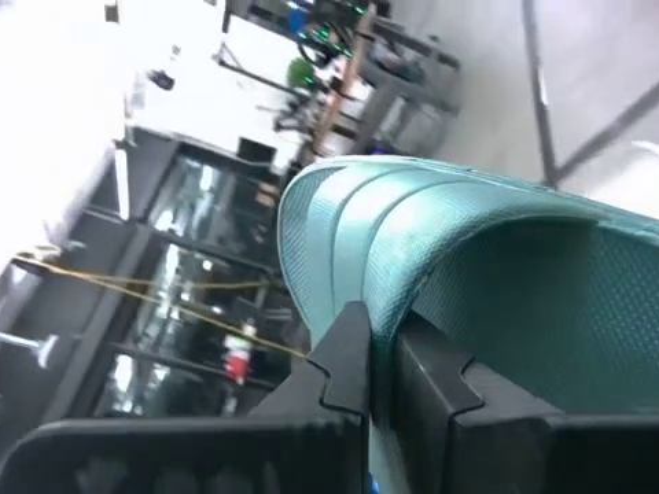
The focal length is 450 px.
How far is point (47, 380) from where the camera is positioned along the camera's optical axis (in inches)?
157.33

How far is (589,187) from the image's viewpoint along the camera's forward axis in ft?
5.463

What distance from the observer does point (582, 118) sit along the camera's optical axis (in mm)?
1824

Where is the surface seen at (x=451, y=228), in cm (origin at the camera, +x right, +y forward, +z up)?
(2.4, 8.6, 0.4)

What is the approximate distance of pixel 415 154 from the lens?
3584 millimetres

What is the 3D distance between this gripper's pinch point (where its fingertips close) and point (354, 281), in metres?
0.013

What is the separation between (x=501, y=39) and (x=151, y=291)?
12.547 ft

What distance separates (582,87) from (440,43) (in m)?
2.298

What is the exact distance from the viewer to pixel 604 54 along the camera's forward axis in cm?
181.7

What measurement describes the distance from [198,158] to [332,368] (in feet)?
18.189

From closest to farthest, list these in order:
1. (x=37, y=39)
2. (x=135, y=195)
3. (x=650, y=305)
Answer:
(x=650, y=305), (x=37, y=39), (x=135, y=195)

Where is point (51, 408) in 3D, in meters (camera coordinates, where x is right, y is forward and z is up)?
(-2.401, 3.913, -1.396)

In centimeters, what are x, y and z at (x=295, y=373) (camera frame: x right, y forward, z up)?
(-0.5, 6.9, -1.9)

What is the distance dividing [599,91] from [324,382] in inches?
84.23

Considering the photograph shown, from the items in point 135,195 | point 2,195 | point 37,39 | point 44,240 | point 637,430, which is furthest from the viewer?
point 135,195

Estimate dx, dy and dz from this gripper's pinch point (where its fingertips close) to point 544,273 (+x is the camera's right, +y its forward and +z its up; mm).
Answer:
(45, 11, 10)

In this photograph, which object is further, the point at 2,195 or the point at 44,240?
the point at 44,240

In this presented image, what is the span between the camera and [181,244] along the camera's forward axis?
15.647ft

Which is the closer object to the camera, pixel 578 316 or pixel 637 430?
pixel 637 430

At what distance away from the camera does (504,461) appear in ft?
0.155

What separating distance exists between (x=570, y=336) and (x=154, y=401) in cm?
470.2

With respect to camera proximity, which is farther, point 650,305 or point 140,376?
point 140,376

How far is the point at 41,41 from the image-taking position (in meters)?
2.788

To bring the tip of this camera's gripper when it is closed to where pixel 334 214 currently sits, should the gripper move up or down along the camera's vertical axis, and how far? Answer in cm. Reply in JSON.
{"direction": "up", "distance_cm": 2.7}

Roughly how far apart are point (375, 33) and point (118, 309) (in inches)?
135.10

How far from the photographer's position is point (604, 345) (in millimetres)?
116

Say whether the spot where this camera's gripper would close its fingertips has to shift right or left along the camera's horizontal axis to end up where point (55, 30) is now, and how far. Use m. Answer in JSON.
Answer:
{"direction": "left", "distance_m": 1.707}
